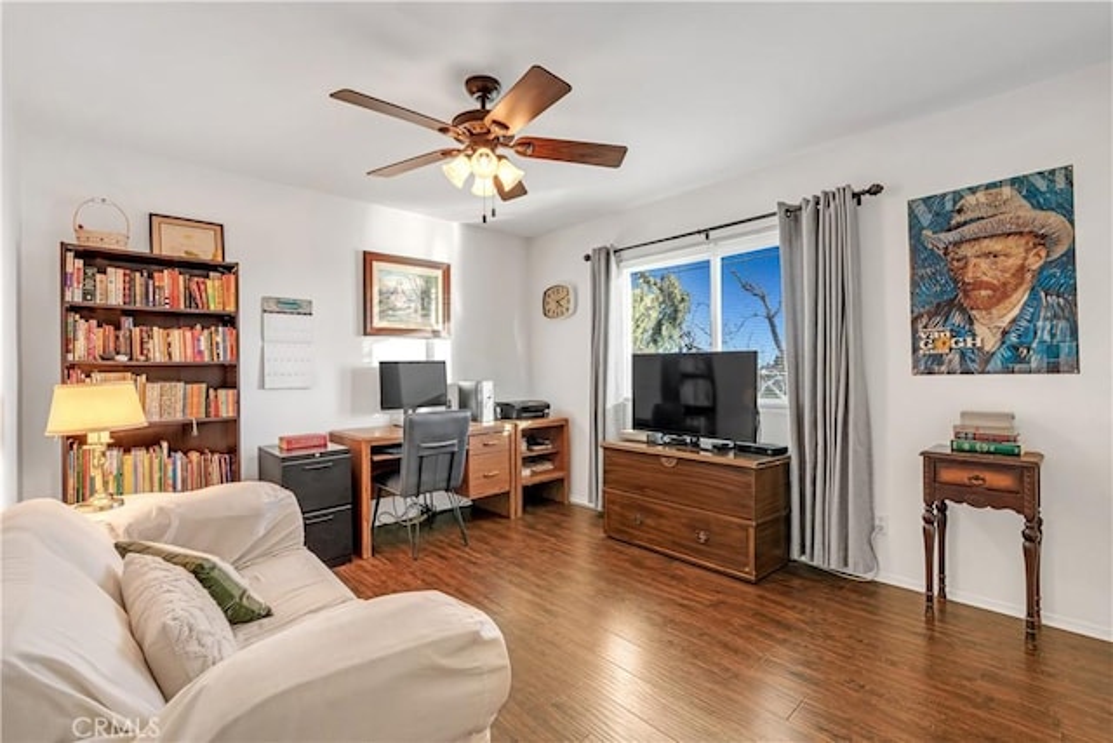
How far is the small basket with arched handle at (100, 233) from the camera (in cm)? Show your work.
Endpoints: (71, 223), (130, 224)
Real size ≈ 31.7 cm
Size in pixels = sqrt((130 - 71)^2 + (224 - 223)^2) = 59 px
Focal length ≈ 530 px
Depth = focal length * real size / size in pixels = 530 * 31.7 / 59 = 284.8 cm
